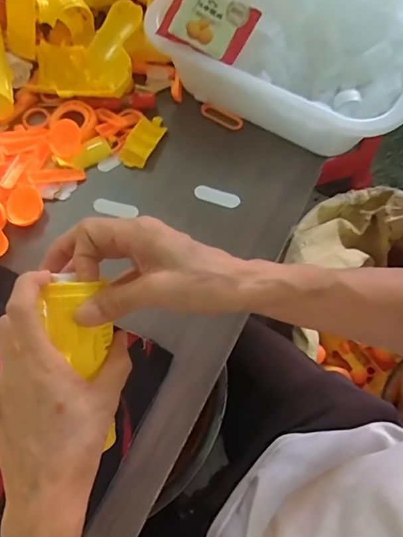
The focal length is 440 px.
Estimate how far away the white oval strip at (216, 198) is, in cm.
49.5
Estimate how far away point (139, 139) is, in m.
0.510
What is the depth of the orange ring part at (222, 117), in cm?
53.9
